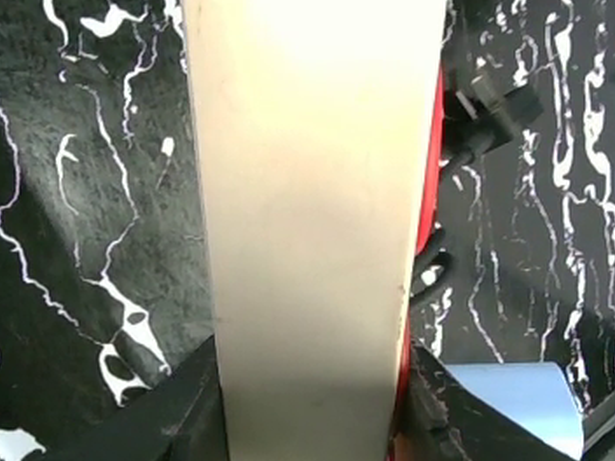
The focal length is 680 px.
Q: how far is it pixel [42, 203] to pixel [144, 339]
Report lengths in cm.
A: 6.4
Q: what is distance of pixel [594, 386] to the camera
Report lengths in cm.
A: 47.3
Q: In terms of depth, which comes first from the camera: pixel [51, 163] or pixel [453, 138]?
A: pixel [51, 163]
Q: How distant is pixel [594, 386] from pixel [383, 103] in cm?
A: 45.7
Q: How distant is pixel [51, 163] from pixel [455, 212] in cm?
A: 21.1
Q: What depth would a depth sensor at the camera report for pixel [383, 103] in cm?
A: 7.9
